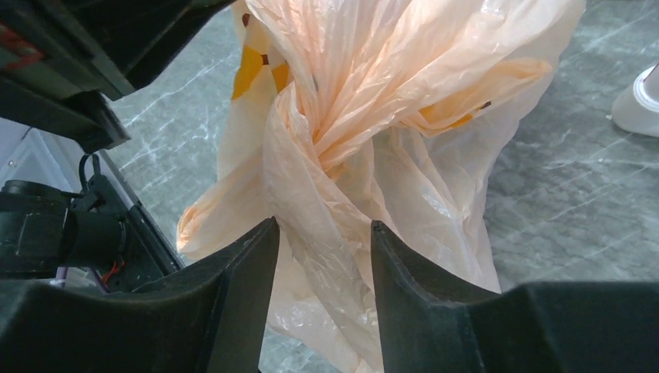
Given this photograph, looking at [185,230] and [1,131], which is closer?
[185,230]

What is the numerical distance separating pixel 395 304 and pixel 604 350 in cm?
5.9

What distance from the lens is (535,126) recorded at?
0.908 ft

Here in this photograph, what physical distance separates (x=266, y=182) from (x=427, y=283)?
0.082 meters

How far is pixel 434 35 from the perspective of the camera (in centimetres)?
12.6

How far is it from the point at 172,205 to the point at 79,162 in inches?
7.33

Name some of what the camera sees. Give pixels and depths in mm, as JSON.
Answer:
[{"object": "plastic bag", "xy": [365, 102], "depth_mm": 132}]

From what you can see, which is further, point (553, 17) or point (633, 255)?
point (633, 255)

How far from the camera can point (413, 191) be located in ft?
0.550

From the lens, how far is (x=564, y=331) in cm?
3.1

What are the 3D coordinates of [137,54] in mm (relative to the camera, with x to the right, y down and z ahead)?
(-74, -49, 125)

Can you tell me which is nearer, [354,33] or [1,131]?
[354,33]

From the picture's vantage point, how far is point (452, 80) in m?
0.128

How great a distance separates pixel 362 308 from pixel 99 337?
0.116 m

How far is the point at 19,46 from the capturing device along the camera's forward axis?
72 millimetres

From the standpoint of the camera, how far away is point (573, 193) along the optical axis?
257 mm

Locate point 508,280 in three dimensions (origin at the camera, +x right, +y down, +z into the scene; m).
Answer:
(0.134, 0.074, 0.260)

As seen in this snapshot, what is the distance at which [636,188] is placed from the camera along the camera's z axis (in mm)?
244
